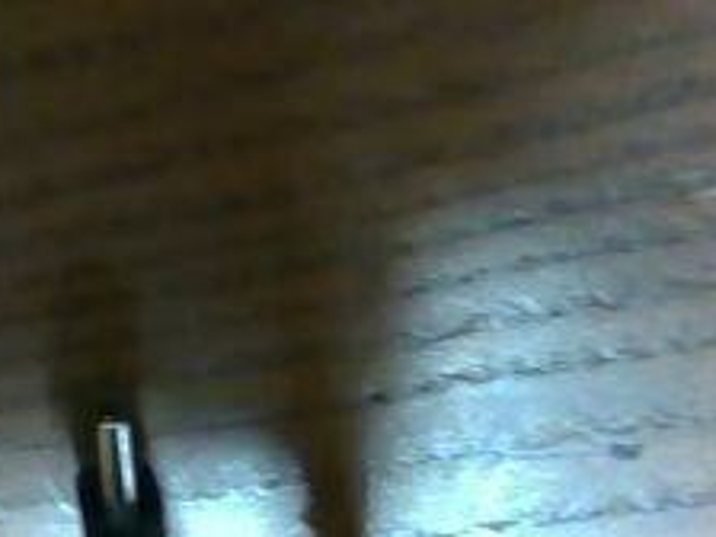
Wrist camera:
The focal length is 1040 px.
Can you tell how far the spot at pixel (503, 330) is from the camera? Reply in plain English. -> From where the picture was taken, the spot at pixel (503, 330) is about 3.3 in away.
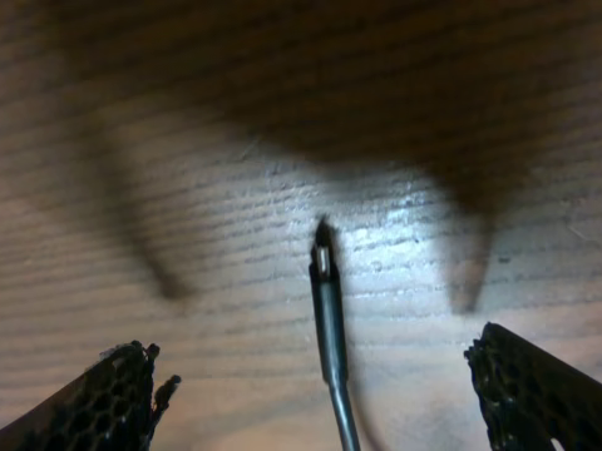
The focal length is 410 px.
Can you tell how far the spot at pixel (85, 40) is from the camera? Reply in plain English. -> From where the picture was taken, the spot at pixel (85, 40) is about 2.9 in away.
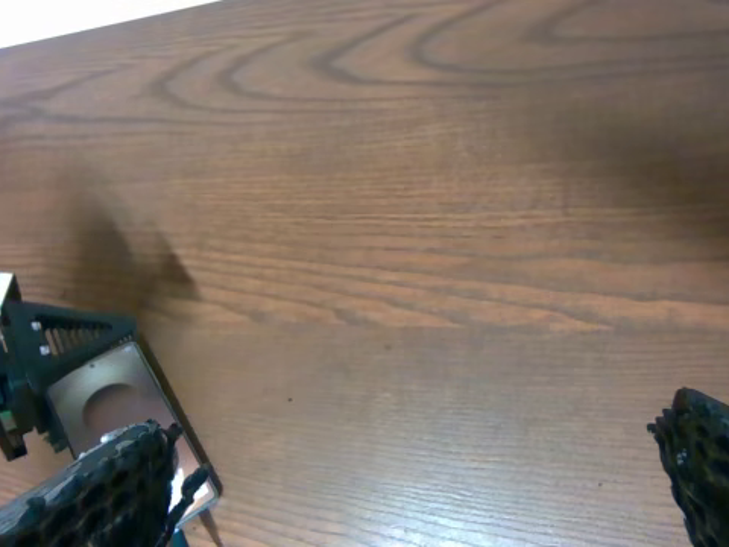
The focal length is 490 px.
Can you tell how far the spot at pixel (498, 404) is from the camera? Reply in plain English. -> From where the picture was taken, the spot at pixel (498, 404) is about 13.5 in away.
